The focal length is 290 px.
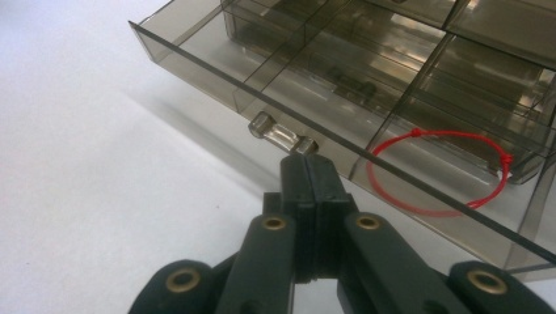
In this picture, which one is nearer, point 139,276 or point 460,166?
point 139,276

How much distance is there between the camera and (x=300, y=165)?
9.6 centimetres

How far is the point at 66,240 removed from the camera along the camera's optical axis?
16.0 cm

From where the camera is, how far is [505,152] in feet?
0.535

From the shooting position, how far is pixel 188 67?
158 mm

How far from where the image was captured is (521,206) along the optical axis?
0.541 feet

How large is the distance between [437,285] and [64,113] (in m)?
0.251

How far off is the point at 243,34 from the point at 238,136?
9.2 cm

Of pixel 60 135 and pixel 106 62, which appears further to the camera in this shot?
pixel 106 62

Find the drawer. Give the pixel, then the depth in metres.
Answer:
(197,64), 0.146 metres

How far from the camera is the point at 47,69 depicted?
234 millimetres

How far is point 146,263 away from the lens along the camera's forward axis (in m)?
0.152

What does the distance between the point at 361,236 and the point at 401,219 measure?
0.112 m

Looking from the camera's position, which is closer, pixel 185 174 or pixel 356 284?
pixel 356 284

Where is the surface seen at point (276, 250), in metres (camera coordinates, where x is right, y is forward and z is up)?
(0.000, 0.060, -0.020)

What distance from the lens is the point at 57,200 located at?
0.567 ft

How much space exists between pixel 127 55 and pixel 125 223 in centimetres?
15.2

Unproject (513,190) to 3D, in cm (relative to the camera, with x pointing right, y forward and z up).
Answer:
(14.2, 17.0, -2.0)
